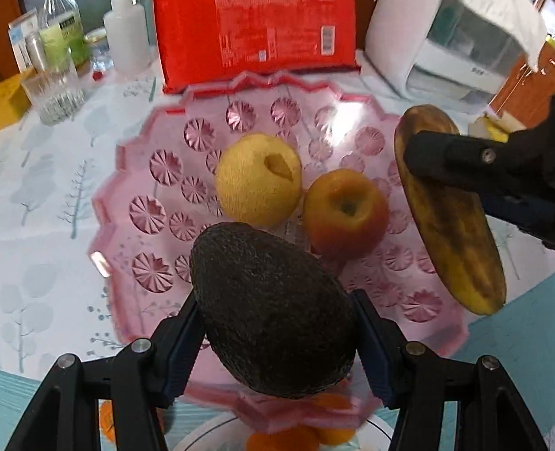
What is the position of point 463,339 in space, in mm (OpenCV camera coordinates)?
(118, 72, 131)

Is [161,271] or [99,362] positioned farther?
[161,271]

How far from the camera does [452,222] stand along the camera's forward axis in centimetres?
8.4

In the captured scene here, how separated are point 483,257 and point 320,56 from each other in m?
0.349

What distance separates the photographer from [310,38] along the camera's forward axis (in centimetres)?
29.9

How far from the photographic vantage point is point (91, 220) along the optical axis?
210mm

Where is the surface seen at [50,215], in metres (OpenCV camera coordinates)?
(-0.230, -0.009, 0.205)

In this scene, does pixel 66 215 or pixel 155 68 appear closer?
pixel 66 215

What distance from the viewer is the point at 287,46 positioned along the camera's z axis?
0.295 metres

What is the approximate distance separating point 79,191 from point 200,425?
0.792ft

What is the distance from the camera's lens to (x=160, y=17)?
22.0cm

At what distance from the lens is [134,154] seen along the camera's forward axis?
17.4 cm

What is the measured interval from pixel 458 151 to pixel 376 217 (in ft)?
0.379

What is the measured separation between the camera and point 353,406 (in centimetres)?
11.3

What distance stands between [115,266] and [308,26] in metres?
0.349

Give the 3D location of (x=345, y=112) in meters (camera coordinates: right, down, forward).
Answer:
(0.066, -0.109, 0.243)

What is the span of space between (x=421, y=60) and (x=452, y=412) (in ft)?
1.390

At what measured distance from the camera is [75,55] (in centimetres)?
28.0

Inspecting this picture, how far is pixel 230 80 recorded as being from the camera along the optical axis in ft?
0.968

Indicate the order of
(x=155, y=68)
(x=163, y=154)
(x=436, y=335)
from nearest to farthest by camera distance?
(x=436, y=335)
(x=163, y=154)
(x=155, y=68)

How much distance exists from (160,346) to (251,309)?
0.032 meters

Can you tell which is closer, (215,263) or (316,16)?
(215,263)

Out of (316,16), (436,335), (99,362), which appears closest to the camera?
(99,362)
